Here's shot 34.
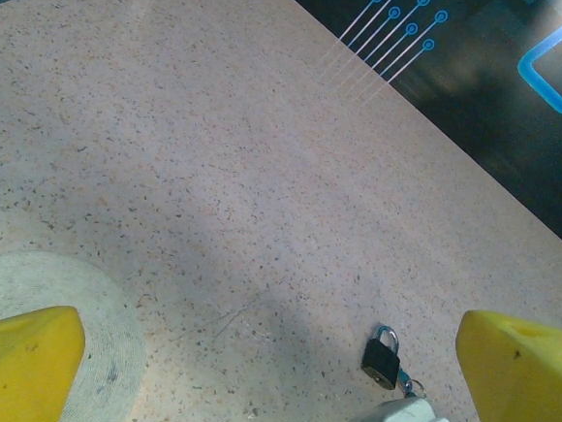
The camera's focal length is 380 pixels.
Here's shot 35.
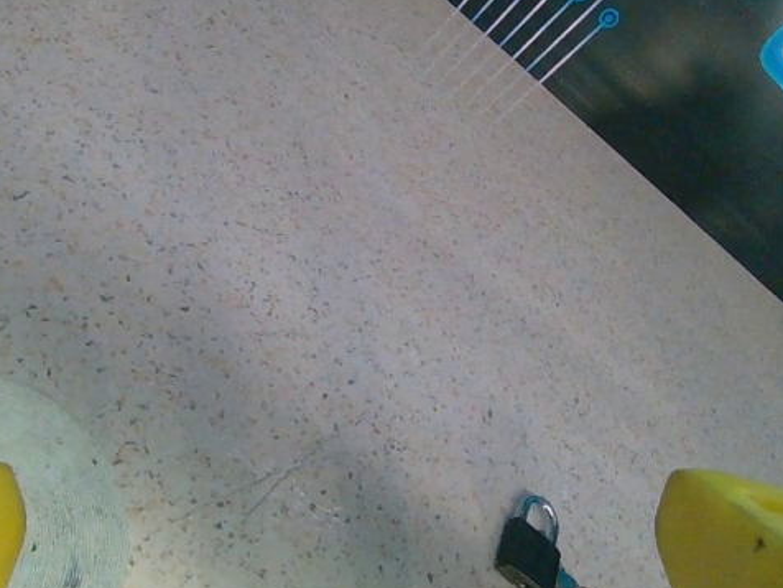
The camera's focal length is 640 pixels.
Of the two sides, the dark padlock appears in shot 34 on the right.
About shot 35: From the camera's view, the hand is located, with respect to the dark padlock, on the left.
